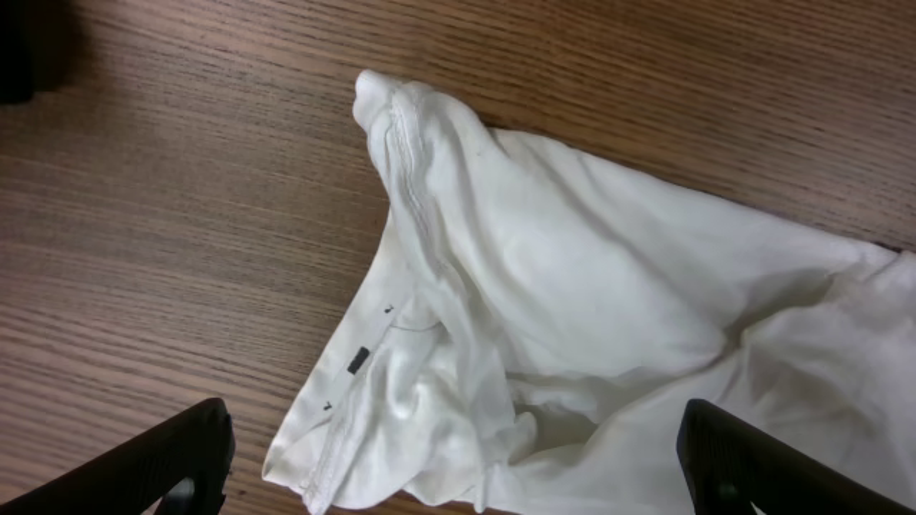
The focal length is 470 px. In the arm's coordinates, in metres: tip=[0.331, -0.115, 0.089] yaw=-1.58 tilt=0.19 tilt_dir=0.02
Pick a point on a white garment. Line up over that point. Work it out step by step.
White garment: at (583, 295)
Spot straight below the gripper: (457, 293)
Offset right in the image ≈ 0.048 m
Offset up in the image ≈ -0.002 m
Image right, in the arm's axes = (cos(yaw), sin(yaw)) = (cos(-1.58), sin(-1.58)) = (-0.009, -1.000)
Image up, in the arm's axes = (-sin(yaw), cos(yaw)) = (1.000, -0.009)
Move = offset right * image right + offset up * image up = 0.048 * (-0.009, -1.000) + (-0.002) * (1.000, -0.009) = (-0.002, -0.048) m
New position = tip + move = (0.331, -0.115) + (-0.002, -0.048) = (0.329, -0.163) m
Distance to move = sqrt((-0.002)^2 + (-0.048)^2) = 0.048 m
Already lined up (within 0.02 m)? 0.048 >= 0.02, so no
